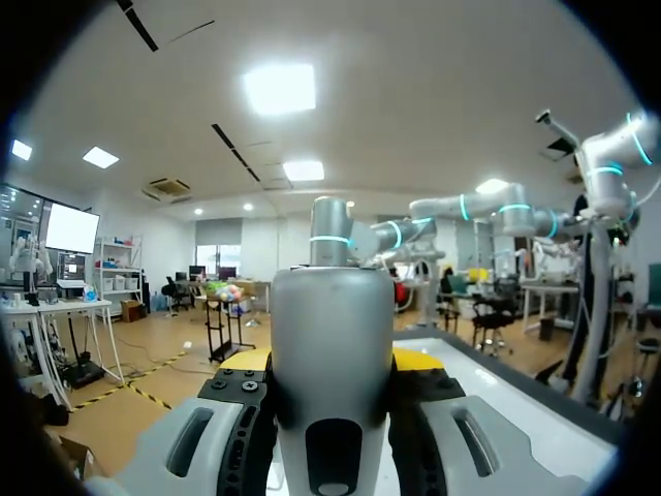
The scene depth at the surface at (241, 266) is 5.31 meters.
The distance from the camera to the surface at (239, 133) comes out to 2.12 meters.
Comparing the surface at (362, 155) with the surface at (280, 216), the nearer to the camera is the surface at (362, 155).
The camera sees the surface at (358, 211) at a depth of 5.35 meters.
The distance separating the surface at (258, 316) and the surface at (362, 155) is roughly 3.98 meters.
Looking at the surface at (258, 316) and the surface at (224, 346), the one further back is the surface at (258, 316).
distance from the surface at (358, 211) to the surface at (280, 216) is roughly 1.99 meters
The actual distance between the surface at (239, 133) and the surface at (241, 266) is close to 3.85 meters.
